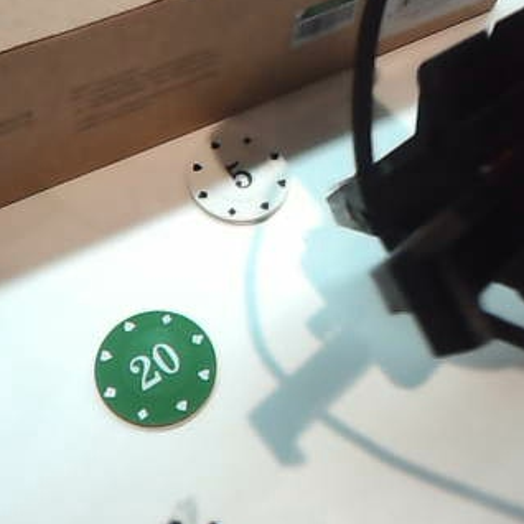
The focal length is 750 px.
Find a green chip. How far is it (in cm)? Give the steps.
Location: (155, 360)
Opposite edges: (96, 369), (215, 369)
Apparent span = 215 − 96 = 119 px
Real span ≈ 3.7 cm
Distance from the camera = focal length × real span / apparent span = 750 × 3.7 / 119 = 23.3 cm
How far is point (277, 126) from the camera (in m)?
0.291
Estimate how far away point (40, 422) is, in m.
0.228
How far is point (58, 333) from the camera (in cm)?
24.2
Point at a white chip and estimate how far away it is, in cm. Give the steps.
Location: (236, 170)
Opposite edges: (197, 150), (280, 205)
Apparent span = √((280 − 197)² + (205 − 150)²) = 100 px
Real span ≈ 3.8 cm
Distance from the camera = focal length × real span / apparent span = 750 × 3.8 / 100 = 28.5 cm
